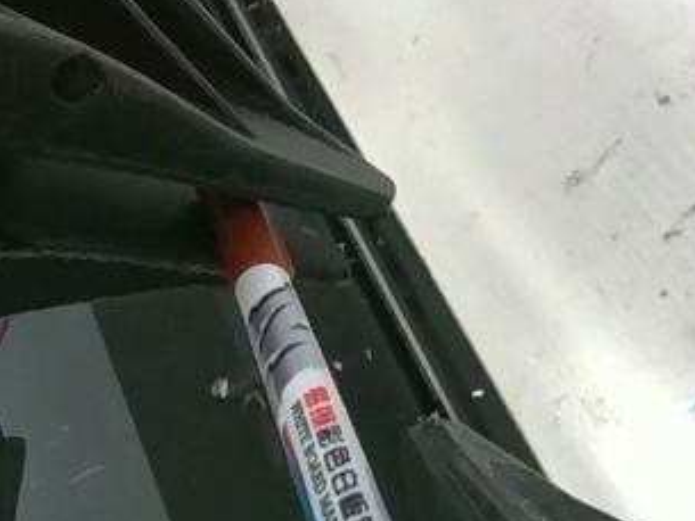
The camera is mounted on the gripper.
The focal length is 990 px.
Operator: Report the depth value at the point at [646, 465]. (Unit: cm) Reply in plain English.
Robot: The point at [646, 465] sits about 30.1 centimeters away.
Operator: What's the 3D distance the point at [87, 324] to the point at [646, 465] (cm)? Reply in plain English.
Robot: 27.3 centimeters or so.
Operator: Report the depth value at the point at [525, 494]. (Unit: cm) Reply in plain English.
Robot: The camera is 10.6 centimeters from the point at [525, 494].
